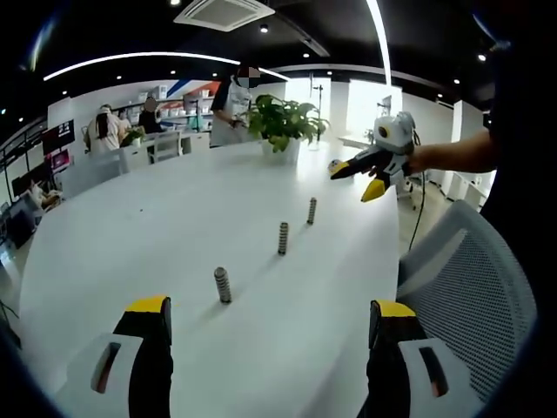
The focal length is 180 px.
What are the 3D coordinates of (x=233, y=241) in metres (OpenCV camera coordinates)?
(-0.074, 0.045, 0.322)

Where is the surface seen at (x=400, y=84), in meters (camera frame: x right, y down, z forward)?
(3.364, -3.533, 3.074)

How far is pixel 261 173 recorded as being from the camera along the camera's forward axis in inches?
26.80

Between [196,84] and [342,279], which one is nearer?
[342,279]

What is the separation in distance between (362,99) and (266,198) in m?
5.07

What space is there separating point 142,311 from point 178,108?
5312 millimetres

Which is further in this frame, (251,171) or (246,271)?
(251,171)

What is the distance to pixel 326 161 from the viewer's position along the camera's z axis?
94.6 cm

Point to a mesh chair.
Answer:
[470, 288]

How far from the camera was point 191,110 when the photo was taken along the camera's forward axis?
3.04m

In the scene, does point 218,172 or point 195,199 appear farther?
point 218,172

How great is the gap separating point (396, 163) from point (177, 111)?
5203 millimetres

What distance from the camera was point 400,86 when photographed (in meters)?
3.11

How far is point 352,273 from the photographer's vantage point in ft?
0.86

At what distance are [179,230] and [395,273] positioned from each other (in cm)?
41.6

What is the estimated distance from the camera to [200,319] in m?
0.18

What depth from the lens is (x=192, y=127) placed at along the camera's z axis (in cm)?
320.5

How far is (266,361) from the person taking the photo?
147 millimetres
